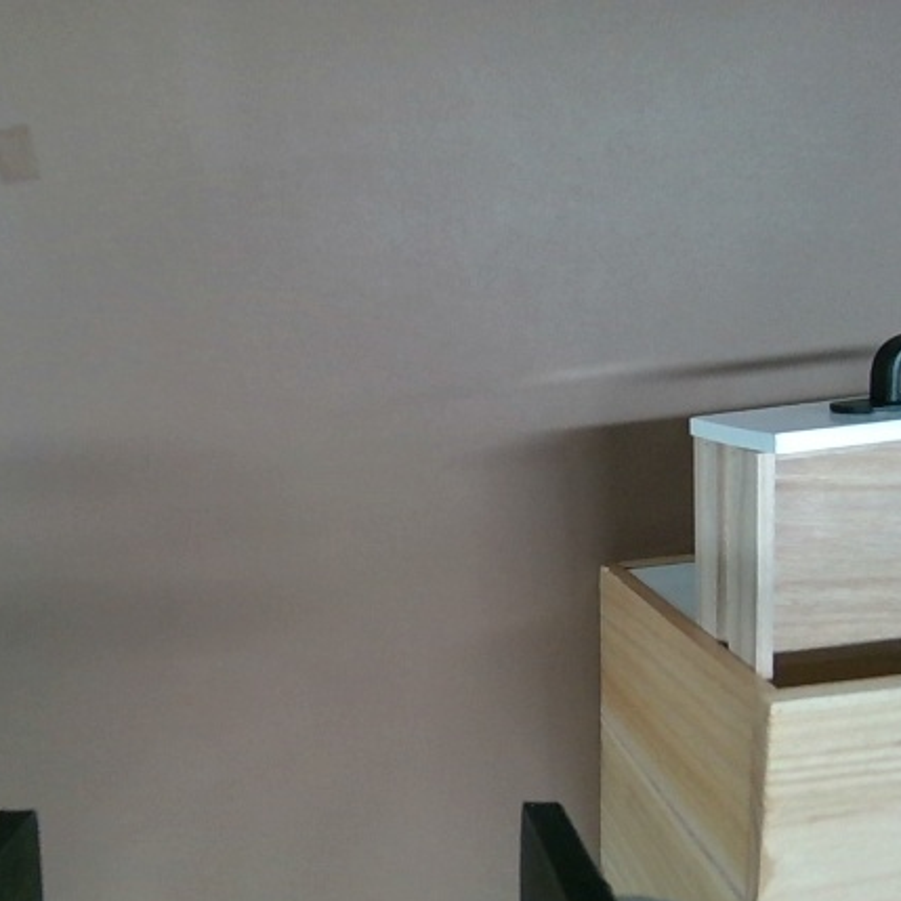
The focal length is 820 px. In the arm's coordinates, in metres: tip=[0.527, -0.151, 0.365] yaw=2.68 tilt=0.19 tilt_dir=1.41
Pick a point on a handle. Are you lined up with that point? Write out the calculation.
Handle: pixel (887, 366)
Going straight down, the gripper lands at: (285, 455)
Gap right in the picture ≈ 0.289 m
Gap up in the picture ≈ 0.062 m
Picture right, in the arm's axes = (cos(yaw), sin(yaw)) = (cos(2.68), sin(2.68)) = (-0.895, 0.445)
Picture up, in the arm's axes = (-sin(yaw), cos(yaw)) = (-0.445, -0.895)
Move = gap right × picture right + gap up × picture up = 0.289 × (-0.895, 0.445) + 0.062 × (-0.445, -0.895) = (-0.286, 0.073) m
Target = tip + move = (0.527, -0.151) + (-0.286, 0.073) = (0.241, -0.078) m
Distance to move = √((-0.286)² + 0.073²) = 0.295 m
Lined up (within 0.02 m)? 0.295 ≥ 0.02, so no
